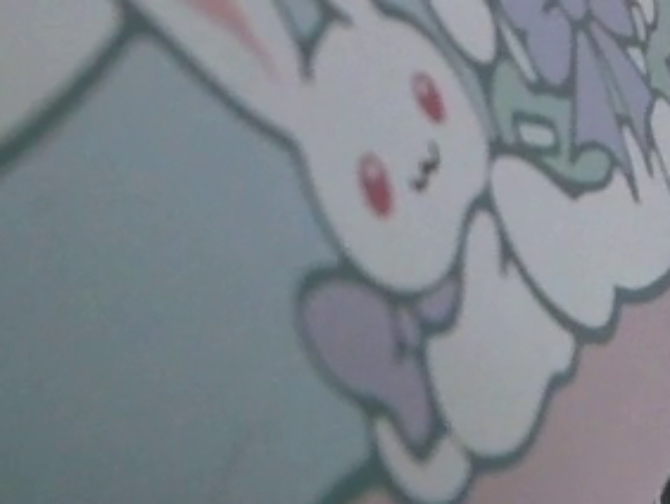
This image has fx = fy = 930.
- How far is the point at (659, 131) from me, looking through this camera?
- 78mm
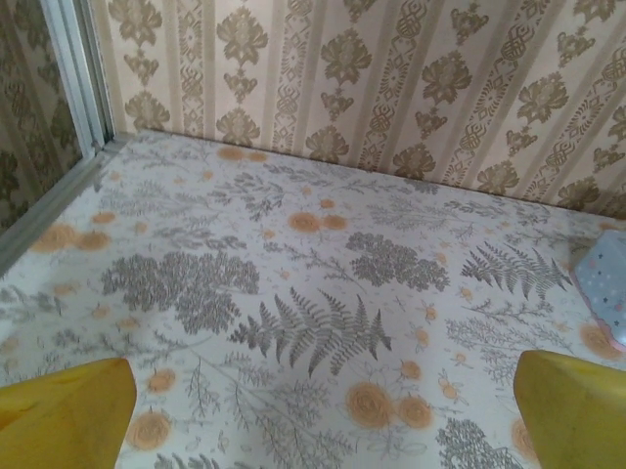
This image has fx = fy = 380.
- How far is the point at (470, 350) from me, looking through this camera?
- 387mm
